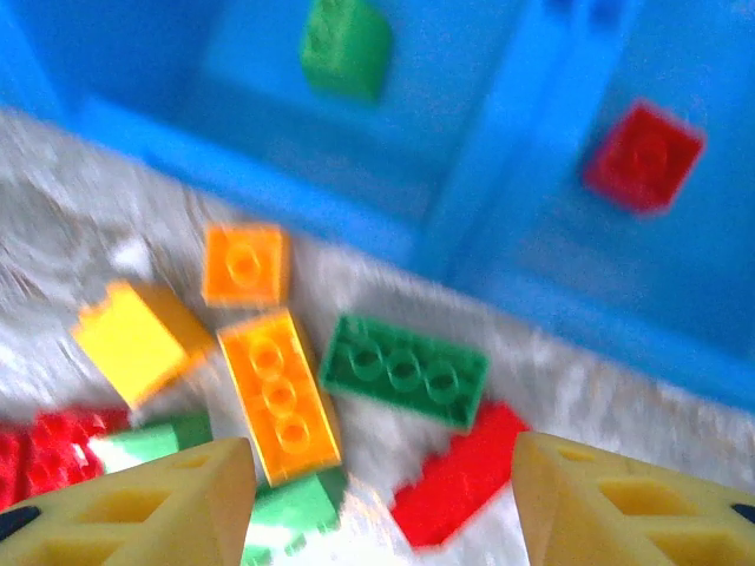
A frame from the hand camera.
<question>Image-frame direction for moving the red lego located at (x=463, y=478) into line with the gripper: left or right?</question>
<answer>Left</answer>
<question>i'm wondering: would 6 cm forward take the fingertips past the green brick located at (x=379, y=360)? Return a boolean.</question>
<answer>False</answer>
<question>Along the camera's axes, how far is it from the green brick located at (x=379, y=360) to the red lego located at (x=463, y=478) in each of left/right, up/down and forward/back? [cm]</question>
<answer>Right by 3.2 cm, down by 4.3 cm and back by 1.3 cm</answer>
